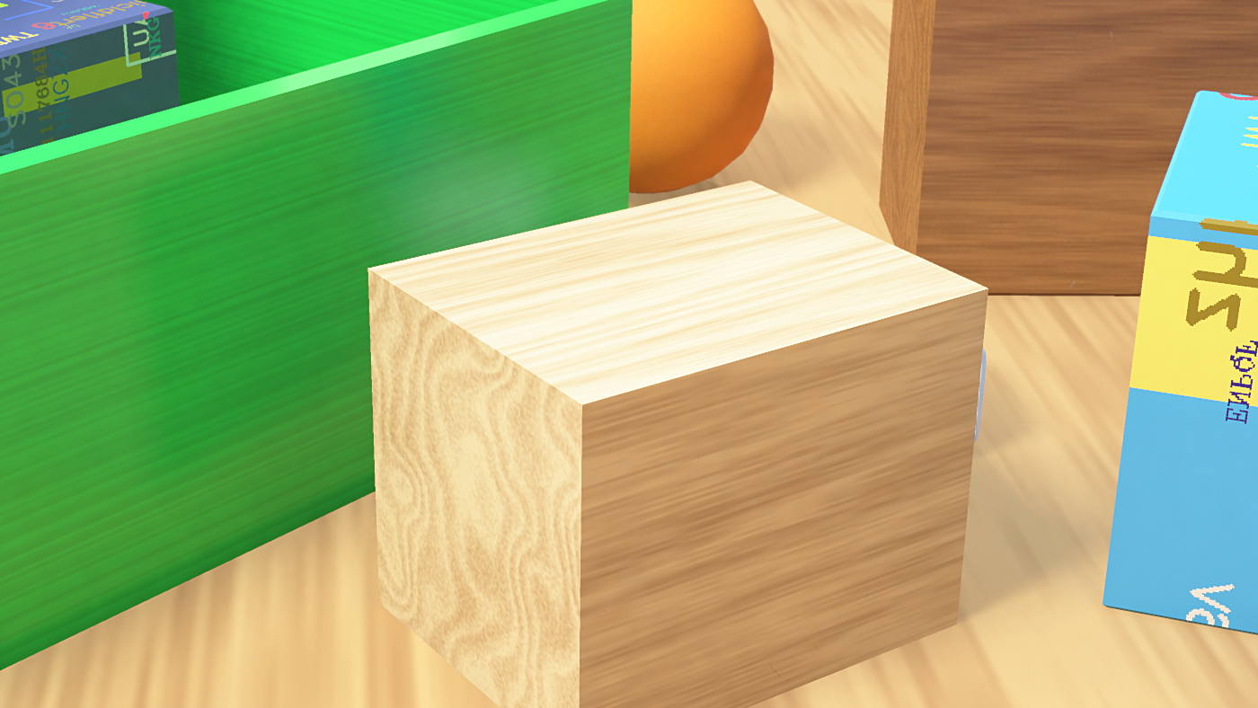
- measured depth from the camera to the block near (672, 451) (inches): 11.2
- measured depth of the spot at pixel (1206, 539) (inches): 12.9
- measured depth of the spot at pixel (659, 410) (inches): 11.1
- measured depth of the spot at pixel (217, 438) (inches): 13.3
